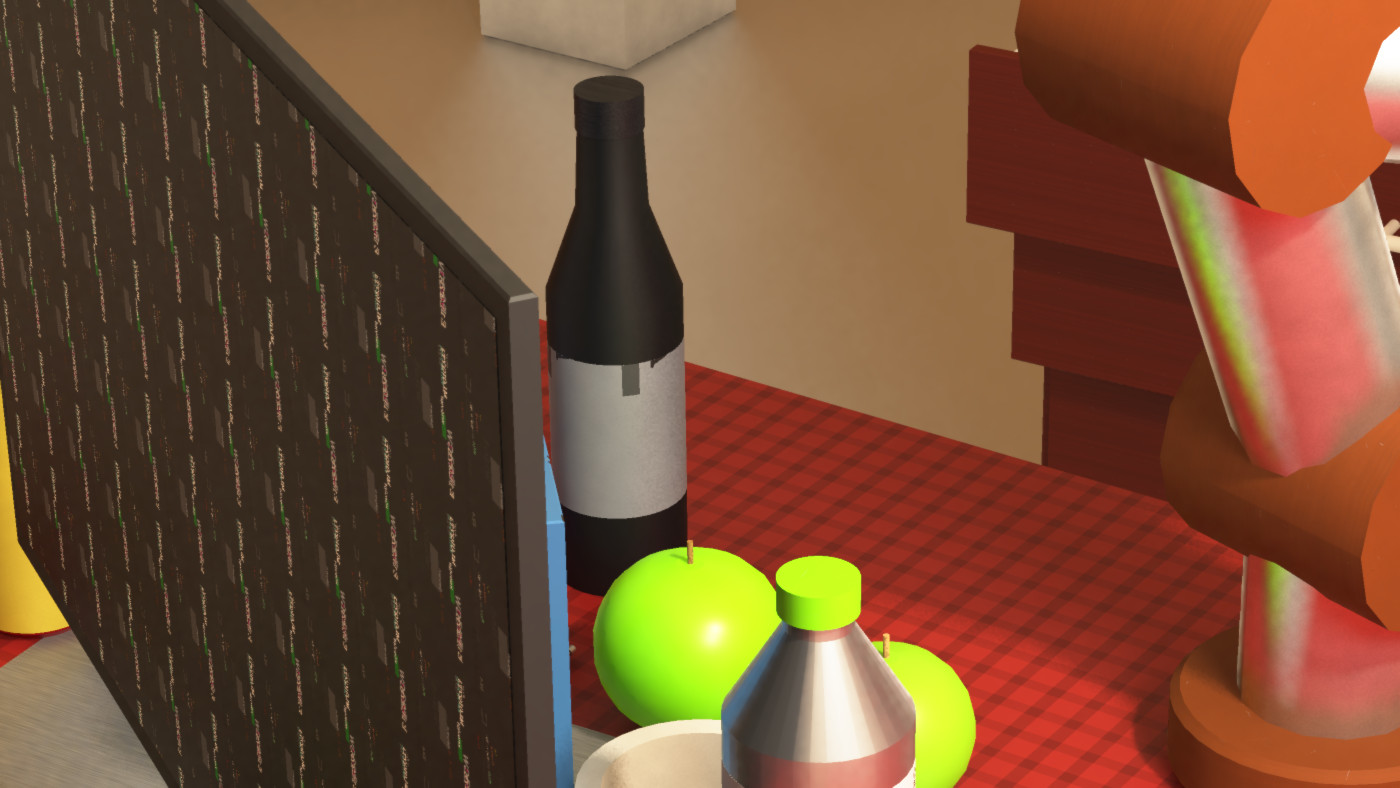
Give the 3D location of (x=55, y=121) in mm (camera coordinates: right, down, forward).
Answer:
(-232, -98, 1378)

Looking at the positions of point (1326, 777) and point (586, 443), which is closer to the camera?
point (1326, 777)

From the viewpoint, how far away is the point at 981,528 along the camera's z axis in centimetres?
175.2

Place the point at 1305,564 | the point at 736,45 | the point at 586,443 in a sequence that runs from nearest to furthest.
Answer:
the point at 1305,564, the point at 586,443, the point at 736,45

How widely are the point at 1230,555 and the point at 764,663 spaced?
430 mm

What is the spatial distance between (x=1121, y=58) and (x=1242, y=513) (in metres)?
0.232

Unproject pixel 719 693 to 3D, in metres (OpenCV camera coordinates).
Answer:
(0.008, 0.122, 1.555)

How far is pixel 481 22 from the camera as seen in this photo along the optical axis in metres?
4.837

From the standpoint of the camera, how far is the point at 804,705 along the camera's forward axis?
4.408 ft

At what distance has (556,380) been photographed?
166.8 centimetres

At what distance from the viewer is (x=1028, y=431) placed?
386.0cm

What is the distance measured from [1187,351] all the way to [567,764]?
1.493 m

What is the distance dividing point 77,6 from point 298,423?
227 millimetres

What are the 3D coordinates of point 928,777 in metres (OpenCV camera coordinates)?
(0.090, 0.151, 1.508)

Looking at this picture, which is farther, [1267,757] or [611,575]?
[611,575]

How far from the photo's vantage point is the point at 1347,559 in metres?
1.452

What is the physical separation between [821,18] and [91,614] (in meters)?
3.464

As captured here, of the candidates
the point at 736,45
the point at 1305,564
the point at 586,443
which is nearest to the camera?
the point at 1305,564

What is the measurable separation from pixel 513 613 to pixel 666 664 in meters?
0.548

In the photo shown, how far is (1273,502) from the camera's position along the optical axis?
4.840ft

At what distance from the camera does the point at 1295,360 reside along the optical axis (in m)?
1.422

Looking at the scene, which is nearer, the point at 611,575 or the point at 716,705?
the point at 716,705

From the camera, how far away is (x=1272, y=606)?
1.510 m
